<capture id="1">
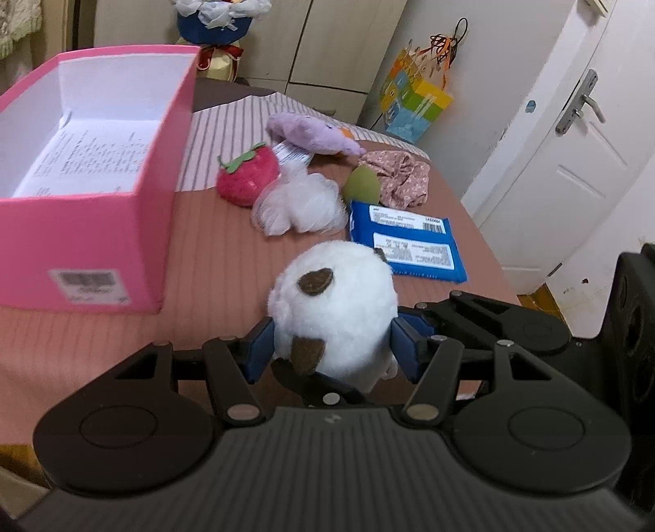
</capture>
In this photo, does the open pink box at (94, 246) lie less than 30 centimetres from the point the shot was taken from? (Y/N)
Y
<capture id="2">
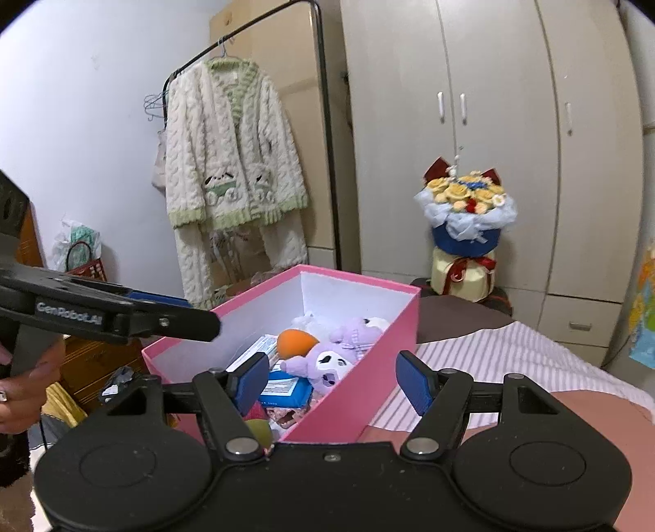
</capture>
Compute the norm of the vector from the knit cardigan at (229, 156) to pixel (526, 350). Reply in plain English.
Roughly 103.0 centimetres in a straight line.
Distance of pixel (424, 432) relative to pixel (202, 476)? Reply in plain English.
It comes to 4.9 centimetres.
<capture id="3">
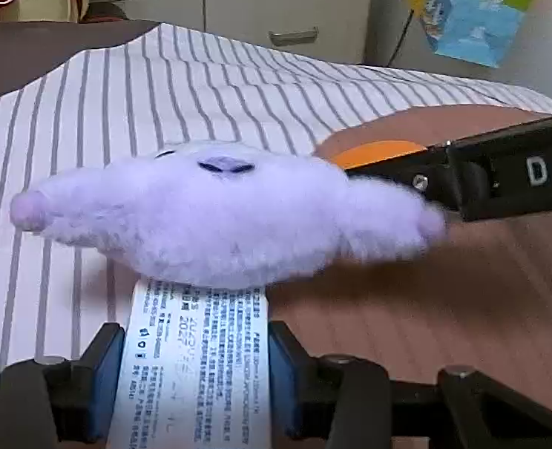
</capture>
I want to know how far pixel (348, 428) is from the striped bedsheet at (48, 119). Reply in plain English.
It comes to 24.4 centimetres.
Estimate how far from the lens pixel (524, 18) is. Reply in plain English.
That's 66.5 centimetres.
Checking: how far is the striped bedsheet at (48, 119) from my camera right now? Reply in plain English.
Roughly 26.8 centimetres from the viewpoint.
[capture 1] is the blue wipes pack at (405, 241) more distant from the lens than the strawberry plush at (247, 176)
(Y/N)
Y
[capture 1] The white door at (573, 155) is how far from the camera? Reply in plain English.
Approximately 69.7 centimetres.
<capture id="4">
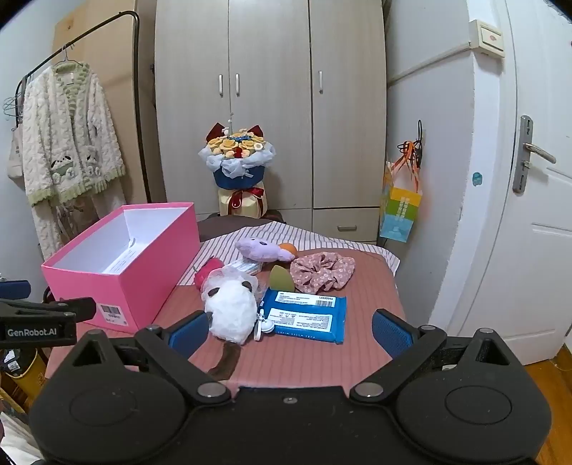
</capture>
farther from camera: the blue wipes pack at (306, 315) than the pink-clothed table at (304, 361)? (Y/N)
Y
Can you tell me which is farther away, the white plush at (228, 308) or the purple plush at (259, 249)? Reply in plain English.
The purple plush.
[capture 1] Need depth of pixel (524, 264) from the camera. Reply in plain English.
Looks like 115.0 centimetres.
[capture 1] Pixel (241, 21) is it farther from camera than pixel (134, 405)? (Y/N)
Y
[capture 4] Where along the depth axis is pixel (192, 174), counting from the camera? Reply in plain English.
It's 115.7 centimetres away.
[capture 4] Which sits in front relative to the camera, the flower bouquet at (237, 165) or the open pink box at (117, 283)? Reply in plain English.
Pretty sure it's the open pink box.
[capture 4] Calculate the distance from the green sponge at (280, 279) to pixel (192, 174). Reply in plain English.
Somewhere around 94.0 centimetres.
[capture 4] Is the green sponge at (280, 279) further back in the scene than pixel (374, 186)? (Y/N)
N
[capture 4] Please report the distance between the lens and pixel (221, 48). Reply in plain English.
It's 88.6 centimetres away.
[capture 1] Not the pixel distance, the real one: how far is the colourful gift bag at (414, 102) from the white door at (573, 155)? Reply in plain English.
~54.7 centimetres
